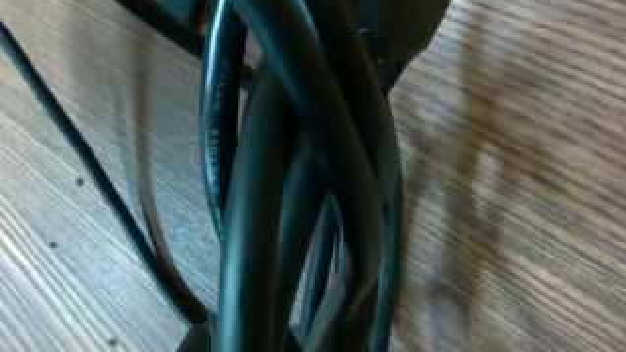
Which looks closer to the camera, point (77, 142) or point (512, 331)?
point (512, 331)

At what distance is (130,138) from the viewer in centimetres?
24.0

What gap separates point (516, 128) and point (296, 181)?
0.100m

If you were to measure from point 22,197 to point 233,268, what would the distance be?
0.246 metres

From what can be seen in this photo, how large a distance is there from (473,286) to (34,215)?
0.198 meters

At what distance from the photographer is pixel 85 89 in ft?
0.831

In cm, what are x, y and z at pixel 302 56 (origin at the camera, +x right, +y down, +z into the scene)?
(-0.1, -1.4, 7.4)

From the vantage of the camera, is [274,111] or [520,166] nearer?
[274,111]

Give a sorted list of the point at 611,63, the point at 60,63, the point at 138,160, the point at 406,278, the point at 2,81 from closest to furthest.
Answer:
the point at 611,63 → the point at 406,278 → the point at 138,160 → the point at 60,63 → the point at 2,81

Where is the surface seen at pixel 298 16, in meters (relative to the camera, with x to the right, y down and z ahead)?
(-0.002, -0.019, 0.074)

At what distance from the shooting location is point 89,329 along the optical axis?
261 millimetres

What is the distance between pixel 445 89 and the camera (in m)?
0.172

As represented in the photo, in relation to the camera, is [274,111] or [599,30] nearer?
[274,111]

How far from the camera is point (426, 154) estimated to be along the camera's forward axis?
0.176 meters

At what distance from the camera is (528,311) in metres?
0.165

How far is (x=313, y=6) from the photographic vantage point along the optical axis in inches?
3.09

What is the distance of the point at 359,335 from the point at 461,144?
0.080m

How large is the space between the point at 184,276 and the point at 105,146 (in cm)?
6.3

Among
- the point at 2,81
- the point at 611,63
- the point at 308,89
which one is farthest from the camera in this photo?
the point at 2,81

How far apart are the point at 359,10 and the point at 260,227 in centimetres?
4.2

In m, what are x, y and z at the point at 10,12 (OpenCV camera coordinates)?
(-0.142, -0.076, 0.281)

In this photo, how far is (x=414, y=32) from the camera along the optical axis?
4.02 inches

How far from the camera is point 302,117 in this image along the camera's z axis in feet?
0.250
